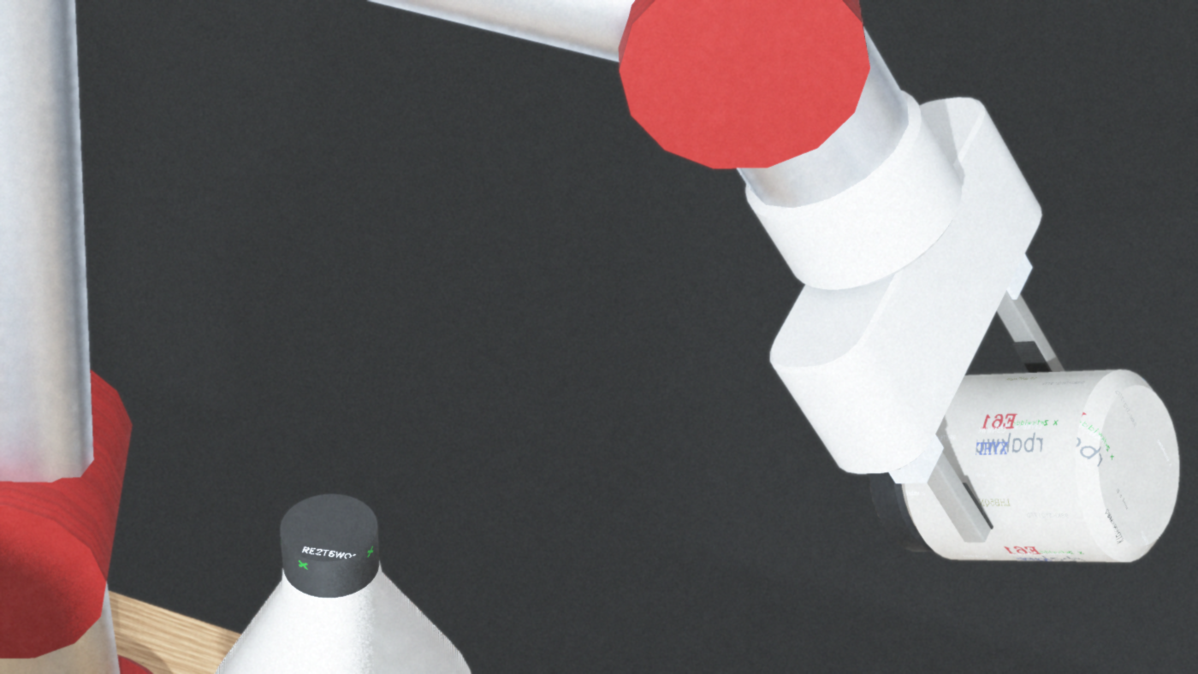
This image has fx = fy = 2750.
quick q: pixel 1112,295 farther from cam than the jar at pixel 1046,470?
yes
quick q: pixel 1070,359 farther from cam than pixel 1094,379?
yes
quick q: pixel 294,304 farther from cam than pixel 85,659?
yes
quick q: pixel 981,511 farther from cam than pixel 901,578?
no
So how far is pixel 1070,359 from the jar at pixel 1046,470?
1.34 m
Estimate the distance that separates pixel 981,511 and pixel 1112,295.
1.41 m
